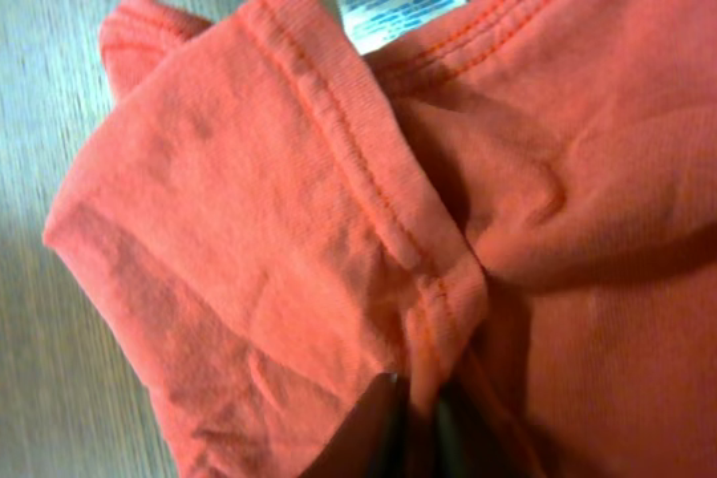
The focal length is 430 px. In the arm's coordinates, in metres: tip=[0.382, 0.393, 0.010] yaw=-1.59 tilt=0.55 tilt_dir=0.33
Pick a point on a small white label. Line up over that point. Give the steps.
Small white label: at (379, 20)
Going straight down, the gripper lands at: (413, 396)
Offset right in the image ≈ -0.012 m
Offset up in the image ≈ 0.093 m
Image right, in the arm's axes = (cos(yaw), sin(yaw)) = (cos(-1.59), sin(-1.59)) = (-0.019, -1.000)
Image up, in the arm's axes = (-sin(yaw), cos(yaw)) = (1.000, -0.019)
Move = offset right × image right + offset up × image up = -0.012 × (-0.019, -1.000) + 0.093 × (1.000, -0.019) = (0.093, 0.010) m
Target = tip + move = (0.382, 0.393) + (0.093, 0.010) = (0.475, 0.403) m
Length of the move = √(0.093² + 0.010²) = 0.094 m
Already lined up (within 0.02 m)? 0.094 ≥ 0.02, so no
